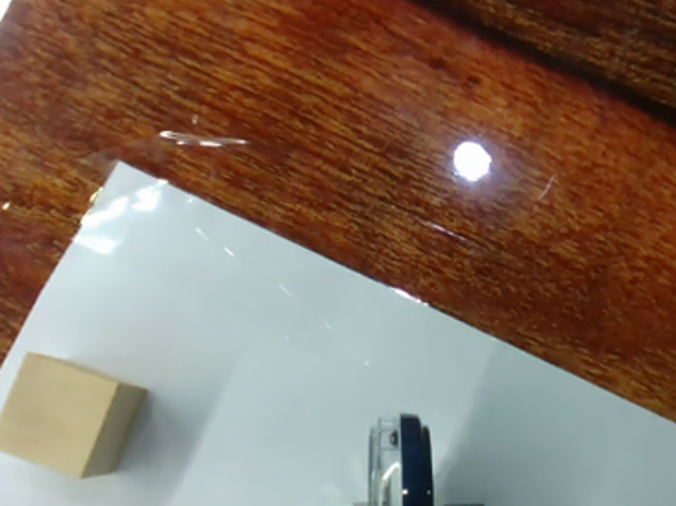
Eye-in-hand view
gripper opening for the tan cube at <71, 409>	3.8 cm
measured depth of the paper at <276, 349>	28.6 cm
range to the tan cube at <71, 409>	25.2 cm
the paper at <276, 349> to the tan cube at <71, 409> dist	6.7 cm
